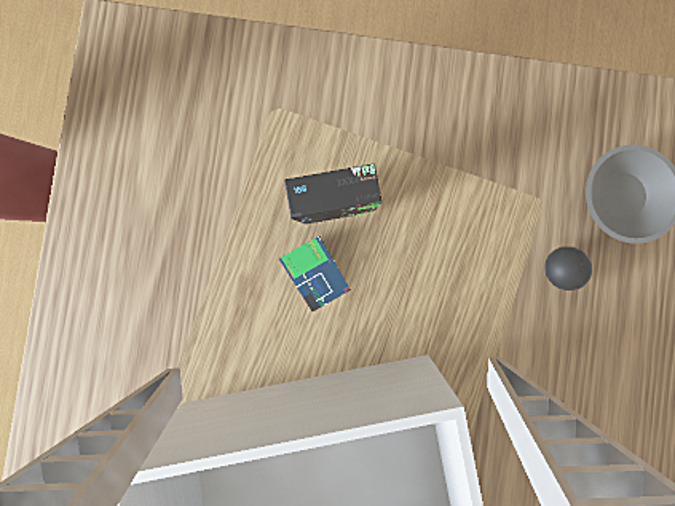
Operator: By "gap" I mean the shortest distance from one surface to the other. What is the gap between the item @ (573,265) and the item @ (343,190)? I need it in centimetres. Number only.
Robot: 16.1
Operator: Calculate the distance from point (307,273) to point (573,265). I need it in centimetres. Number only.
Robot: 23.2
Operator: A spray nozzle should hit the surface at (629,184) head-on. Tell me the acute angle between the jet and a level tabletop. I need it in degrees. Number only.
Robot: 89
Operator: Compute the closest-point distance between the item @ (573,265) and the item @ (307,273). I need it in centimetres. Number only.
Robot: 17.7
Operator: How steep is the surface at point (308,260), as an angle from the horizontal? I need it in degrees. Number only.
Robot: 20
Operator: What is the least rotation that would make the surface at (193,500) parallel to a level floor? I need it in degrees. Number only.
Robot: 89
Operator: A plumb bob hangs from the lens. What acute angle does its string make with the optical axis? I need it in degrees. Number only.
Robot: 2
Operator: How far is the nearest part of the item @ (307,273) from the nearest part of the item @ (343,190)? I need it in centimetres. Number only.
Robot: 1.3
